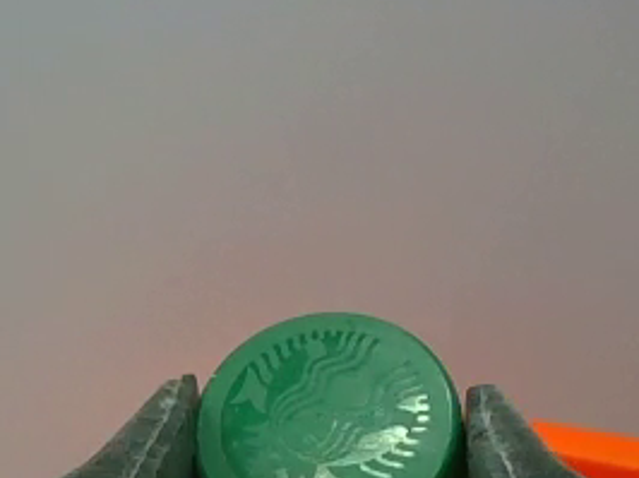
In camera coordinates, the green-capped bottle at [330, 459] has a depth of 12.7 cm.
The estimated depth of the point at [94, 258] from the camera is 47.8 cm.
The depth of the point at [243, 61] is 47.0 cm.
